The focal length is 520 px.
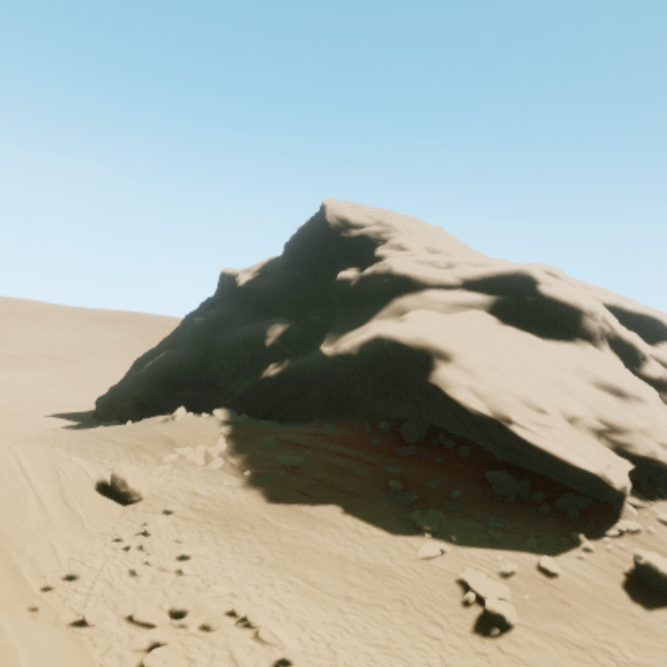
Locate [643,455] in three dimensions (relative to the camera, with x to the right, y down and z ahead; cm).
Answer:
(1196, 455, 2170)

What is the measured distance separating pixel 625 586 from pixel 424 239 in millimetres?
30304

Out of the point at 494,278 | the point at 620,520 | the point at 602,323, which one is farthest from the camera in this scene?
the point at 494,278

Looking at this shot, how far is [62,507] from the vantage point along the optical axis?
58.7 feet

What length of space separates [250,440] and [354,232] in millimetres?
21811

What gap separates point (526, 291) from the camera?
3161 cm

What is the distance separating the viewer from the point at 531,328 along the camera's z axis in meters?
29.6

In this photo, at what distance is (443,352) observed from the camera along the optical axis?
2513 cm

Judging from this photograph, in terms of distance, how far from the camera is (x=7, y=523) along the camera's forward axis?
15299 millimetres

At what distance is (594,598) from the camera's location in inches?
630

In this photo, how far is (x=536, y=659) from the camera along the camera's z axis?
44.3ft

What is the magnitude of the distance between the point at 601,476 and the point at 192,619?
1449cm

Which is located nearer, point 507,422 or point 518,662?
point 518,662

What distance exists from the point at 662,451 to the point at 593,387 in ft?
12.4

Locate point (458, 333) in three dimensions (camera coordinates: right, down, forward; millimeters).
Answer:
(6129, -179, 26502)

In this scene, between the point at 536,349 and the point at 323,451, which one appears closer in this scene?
the point at 323,451

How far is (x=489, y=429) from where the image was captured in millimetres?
21650

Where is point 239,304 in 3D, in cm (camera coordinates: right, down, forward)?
(-838, -280, 4508)

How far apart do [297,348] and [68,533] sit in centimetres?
1959

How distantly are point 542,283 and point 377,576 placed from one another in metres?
21.2

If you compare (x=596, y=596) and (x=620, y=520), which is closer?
(x=596, y=596)

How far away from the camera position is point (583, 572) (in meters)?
16.9

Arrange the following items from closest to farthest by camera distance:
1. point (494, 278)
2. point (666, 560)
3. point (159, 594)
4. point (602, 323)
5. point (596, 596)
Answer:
point (159, 594) → point (596, 596) → point (666, 560) → point (602, 323) → point (494, 278)
